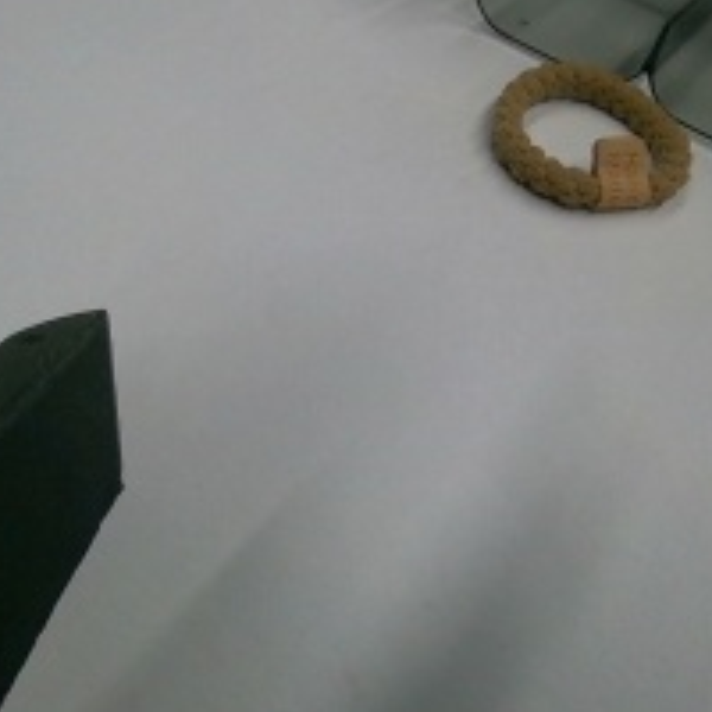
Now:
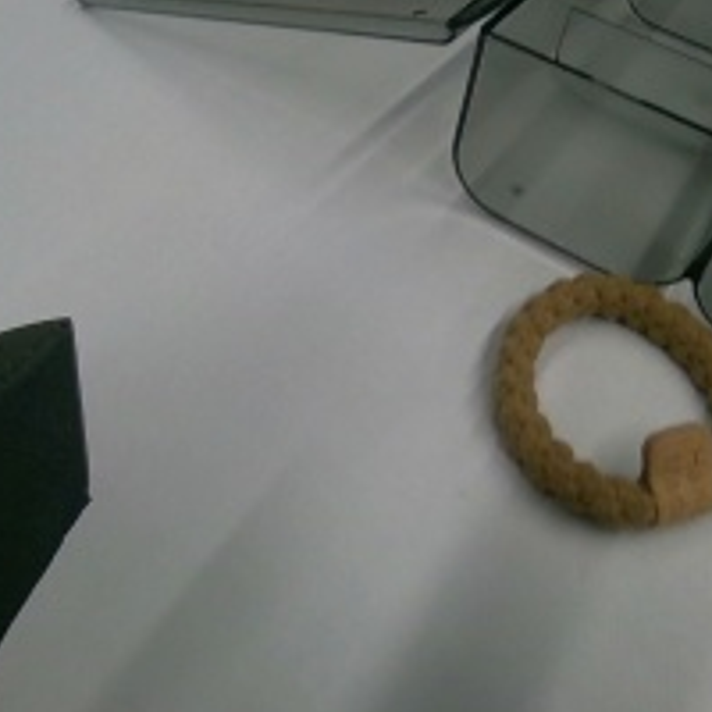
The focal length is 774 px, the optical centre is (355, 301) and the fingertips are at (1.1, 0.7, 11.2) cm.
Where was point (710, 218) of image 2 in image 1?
[660, 15]
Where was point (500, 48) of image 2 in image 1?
out of view
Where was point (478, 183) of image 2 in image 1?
[497, 14]
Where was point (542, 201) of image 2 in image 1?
[541, 19]
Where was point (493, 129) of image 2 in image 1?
out of view
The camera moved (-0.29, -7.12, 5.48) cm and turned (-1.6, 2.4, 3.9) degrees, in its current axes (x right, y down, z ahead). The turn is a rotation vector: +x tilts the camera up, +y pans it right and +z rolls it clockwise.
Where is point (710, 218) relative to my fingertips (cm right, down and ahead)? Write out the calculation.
In image 1: (660, 15)
Lens distortion: small
With the camera's turn undone = (660, 15) rotated by (1.6, -2.4, -3.9) degrees = (606, -24)
Disparity in y = -24 - 218 = -242 px
Pixels from centre = -24 - 301 = -325 px
Depth = (focal length * move down - pixels from centre * move ahead) / disparity = (774 * (-7.12) - (-325) * 5.48) / (-242) = (-5510.88 - (-1781)) / (-242) = -3729.88 / (-242) = 15.4 cm
Right of the camera = (x - centre x) * depth / focal length = (710 - 355) * 15.4 / 774 = 7.1 cm
Down from the camera = (y - centre y) * depth / focal length = (218 - 301) * 15.4 / 774 = -1.7 cm
From the fingertips = (right, down, depth) - fingertips = (7.1, -1.7, 15.4) - (1.1, 0.7, 11.2) = (6.0, -2.4, 4.2) cm
Between the fingers? no
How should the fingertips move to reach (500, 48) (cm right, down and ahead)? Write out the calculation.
In image 1: out of view, so can't triangulate
Depth ~ 15.3 cm
Right of the camera = (x - centre x) * depth / focal length = (500 - 355) * 15.3 / 774 = 2.9 cm
Down from the camera = (y - centre y) * depth / focal length = (48 - 301) * 15.3 / 774 = -5.0 cm
From the fingertips = (right, down, depth) - fingertips = (2.9, -5.0, 15.3) - (1.1, 0.7, 11.2) = (1.8, -5.7, 4.1) cm
Between the fingers? no
